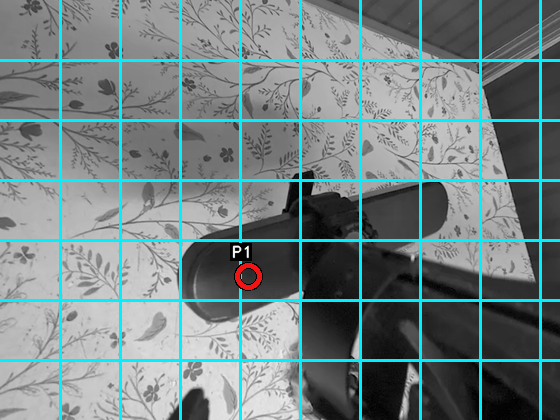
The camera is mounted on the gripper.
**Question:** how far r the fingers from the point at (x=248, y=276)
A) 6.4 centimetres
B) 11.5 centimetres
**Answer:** B)

